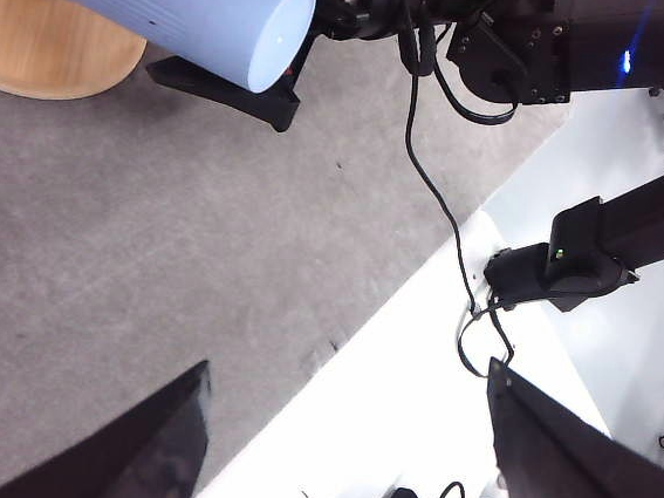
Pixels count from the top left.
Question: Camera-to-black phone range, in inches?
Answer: Not in view

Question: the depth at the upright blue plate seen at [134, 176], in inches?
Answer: Not in frame

Question: Tell me how far into the scene the black bracket seen at [569, 263] sits, measured from the camera. (Unit: inches)
Answer: About 19.3 inches

Question: Checking: how far is the held cup from my camera right now, in inches?
Answer: About 9.4 inches

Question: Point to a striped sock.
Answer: Not in this picture

Question: How far away from the viewer does pixel [525, 161] sit, in inches?
Answer: About 26.9 inches

